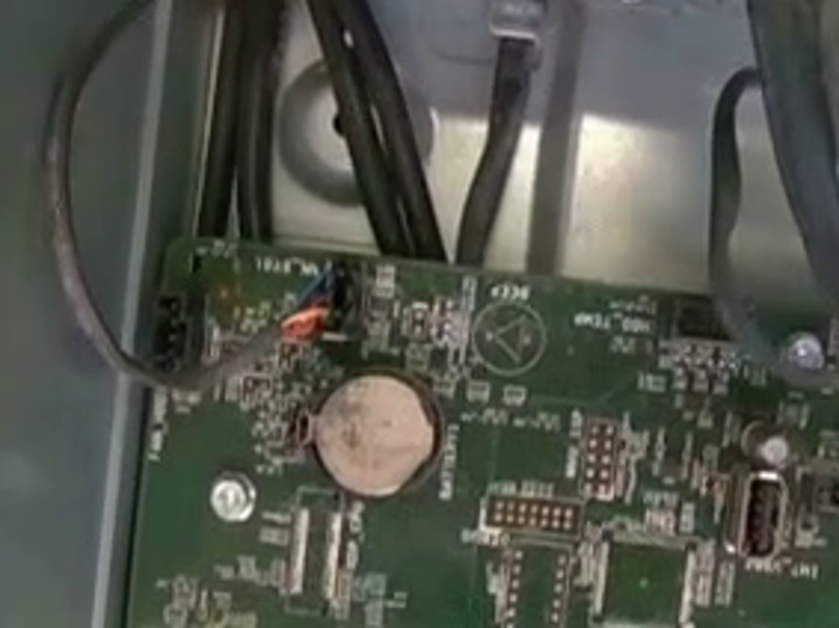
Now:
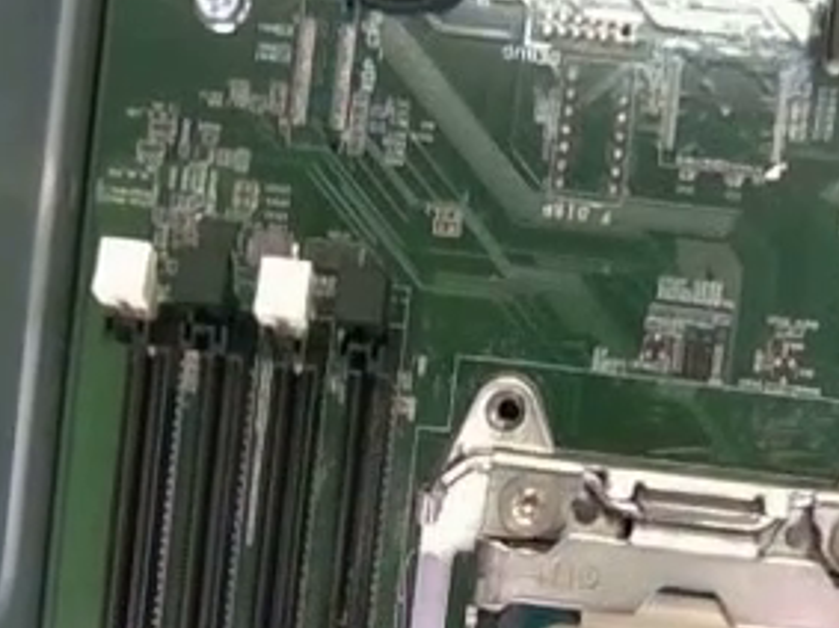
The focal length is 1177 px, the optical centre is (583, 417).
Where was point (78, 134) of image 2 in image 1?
[116, 603]
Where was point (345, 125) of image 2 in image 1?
[333, 595]
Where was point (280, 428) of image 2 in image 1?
out of view
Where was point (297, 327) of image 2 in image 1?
out of view
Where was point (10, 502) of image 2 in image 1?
out of view
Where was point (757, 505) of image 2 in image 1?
out of view
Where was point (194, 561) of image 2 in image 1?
out of view
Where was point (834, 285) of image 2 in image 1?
out of view
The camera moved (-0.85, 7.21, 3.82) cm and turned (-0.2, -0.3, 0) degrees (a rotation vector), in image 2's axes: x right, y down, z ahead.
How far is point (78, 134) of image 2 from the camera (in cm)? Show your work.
In image 1: (116, 603)
Lens distortion: small
Corrected for the turn = (116, 603) rotated by (0.2, 0.3, 0) degrees = (123, 598)
Disparity in y = 598 − 134 = 464 px
Pixels from centre = 598 − 417 = 181 px
Depth = (focal length × move down − pixels from centre × move ahead) / disparity = (1177 × 7.21 − 181 × 3.82) / 464 = (8486.17 − 691.42) / 464 = 7794.75 / 464 = 16.8 cm
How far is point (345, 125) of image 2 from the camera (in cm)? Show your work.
In image 1: (333, 595)
Lens distortion: small
Corrected for the turn = (333, 595) rotated by (0.2, 0.3, 0) degrees = (340, 591)
Disparity in y = 591 − 125 = 466 px
Pixels from centre = 591 − 417 = 174 px
Depth = (focal length × move down − pixels from centre × move ahead) / disparity = (1177 × 7.21 − 174 × 3.82) / 466 = (8486.17 − 664.68) / 466 = 7821.49 / 466 = 16.8 cm
